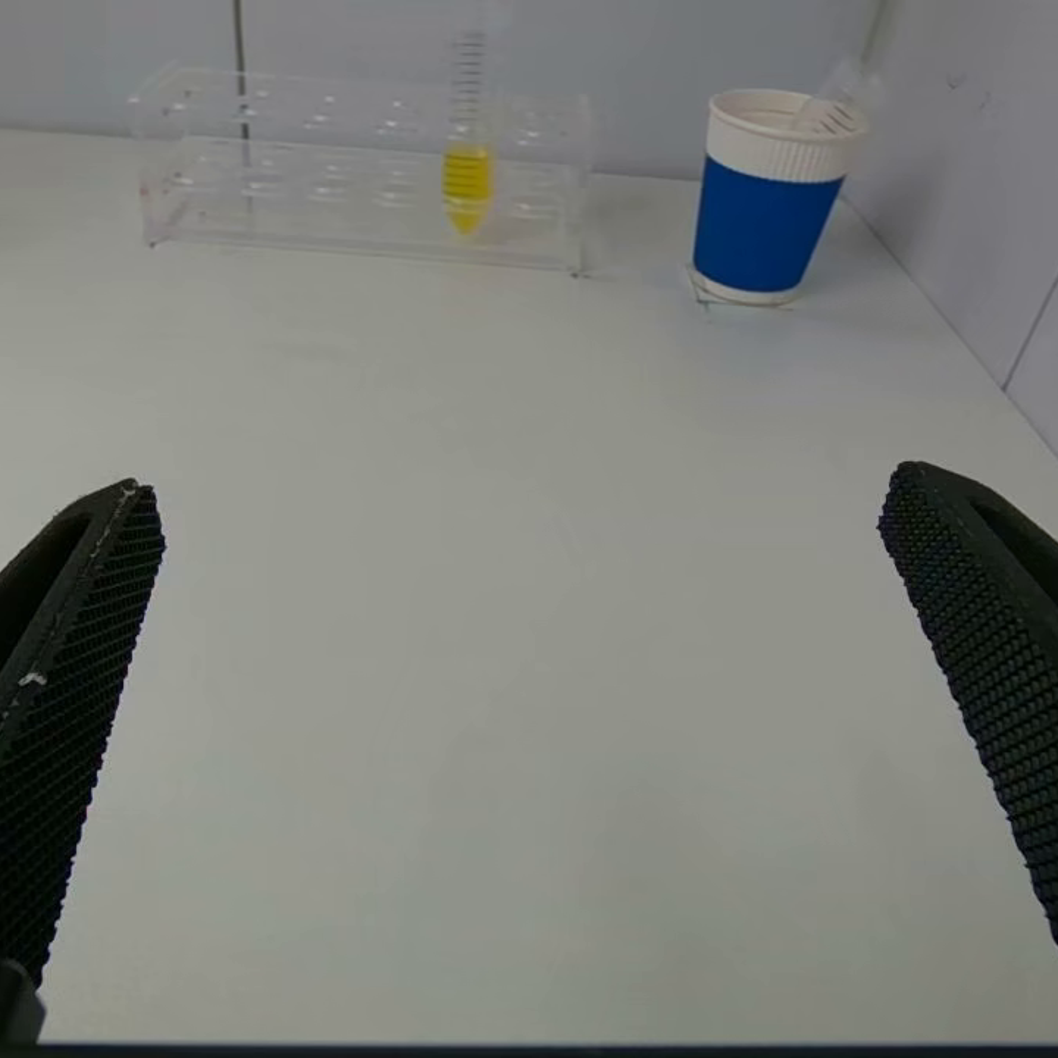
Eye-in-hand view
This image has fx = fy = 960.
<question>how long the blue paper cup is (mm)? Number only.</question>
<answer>109</answer>
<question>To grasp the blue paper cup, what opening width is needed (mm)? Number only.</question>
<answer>62</answer>
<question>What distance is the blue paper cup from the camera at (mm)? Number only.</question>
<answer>453</answer>
